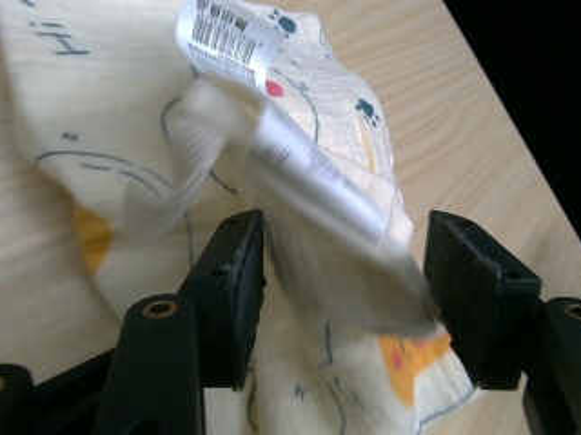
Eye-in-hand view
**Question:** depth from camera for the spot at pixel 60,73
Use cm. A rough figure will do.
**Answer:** About 11 centimetres from the camera.

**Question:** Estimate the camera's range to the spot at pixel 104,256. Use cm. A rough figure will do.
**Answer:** It's 11 centimetres away.

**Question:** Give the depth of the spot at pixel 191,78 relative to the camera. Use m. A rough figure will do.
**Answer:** 0.13 metres, roughly.

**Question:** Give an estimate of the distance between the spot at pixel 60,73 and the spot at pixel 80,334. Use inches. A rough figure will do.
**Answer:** Somewhere around 3 inches.

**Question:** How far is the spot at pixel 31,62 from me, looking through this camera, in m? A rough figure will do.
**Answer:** Estimated at 0.11 metres.

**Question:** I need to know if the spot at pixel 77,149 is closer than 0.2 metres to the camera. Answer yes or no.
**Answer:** yes

